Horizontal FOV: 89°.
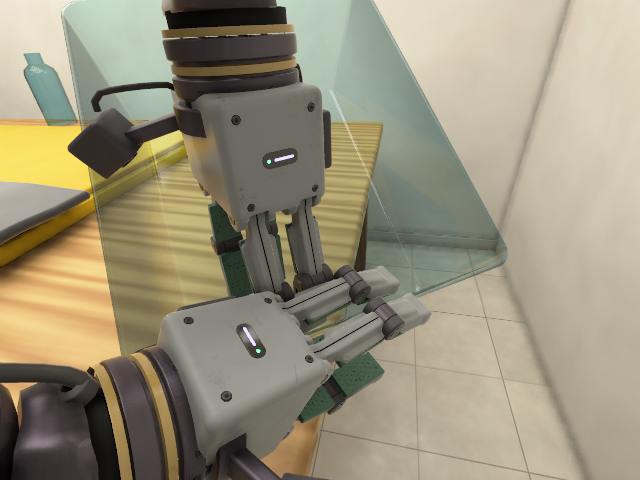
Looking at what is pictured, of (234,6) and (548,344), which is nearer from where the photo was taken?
(234,6)

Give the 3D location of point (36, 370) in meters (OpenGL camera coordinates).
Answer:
(-0.092, -0.042, -0.105)

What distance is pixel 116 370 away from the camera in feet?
0.41

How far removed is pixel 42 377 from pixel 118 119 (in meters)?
0.12

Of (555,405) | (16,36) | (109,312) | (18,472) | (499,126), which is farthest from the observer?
(16,36)

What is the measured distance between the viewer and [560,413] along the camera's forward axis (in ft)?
3.45

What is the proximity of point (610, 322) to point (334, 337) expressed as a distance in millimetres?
1039

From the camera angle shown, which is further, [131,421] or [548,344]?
[548,344]

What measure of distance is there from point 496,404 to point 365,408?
43.6 centimetres

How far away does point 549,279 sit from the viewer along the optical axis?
1.20m

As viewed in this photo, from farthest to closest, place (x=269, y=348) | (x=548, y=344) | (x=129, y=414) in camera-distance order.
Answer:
(x=548, y=344) → (x=269, y=348) → (x=129, y=414)

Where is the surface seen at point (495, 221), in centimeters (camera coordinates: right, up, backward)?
(93.8, 9.9, -173.9)

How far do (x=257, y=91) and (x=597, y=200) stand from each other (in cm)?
117.2

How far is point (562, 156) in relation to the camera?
1.18m

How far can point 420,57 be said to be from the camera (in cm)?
141.4

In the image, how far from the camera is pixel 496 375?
117.5cm

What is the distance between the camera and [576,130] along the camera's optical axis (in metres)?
1.10

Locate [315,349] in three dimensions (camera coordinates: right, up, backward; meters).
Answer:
(-0.002, -0.055, -0.164)

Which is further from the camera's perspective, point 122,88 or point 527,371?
point 527,371

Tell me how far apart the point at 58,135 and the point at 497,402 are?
1.79 meters

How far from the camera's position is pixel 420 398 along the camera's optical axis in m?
1.11

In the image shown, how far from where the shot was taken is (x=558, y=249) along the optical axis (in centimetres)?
115.1

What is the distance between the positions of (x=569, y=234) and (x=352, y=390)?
118.7 cm
